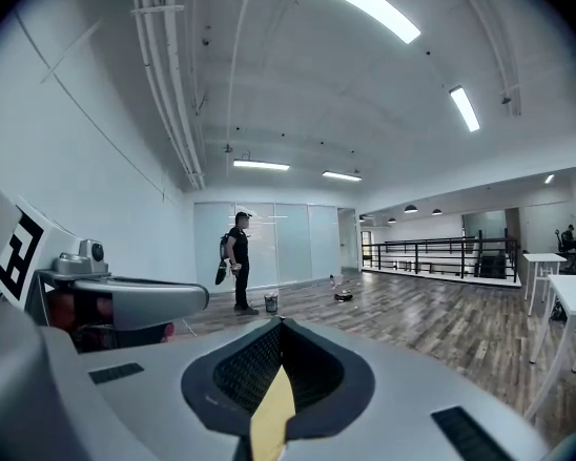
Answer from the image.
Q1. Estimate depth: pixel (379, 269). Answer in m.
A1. 4.99 m.

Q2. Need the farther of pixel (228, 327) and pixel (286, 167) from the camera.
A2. Pixel (286, 167).

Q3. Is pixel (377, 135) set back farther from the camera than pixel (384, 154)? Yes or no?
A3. No.

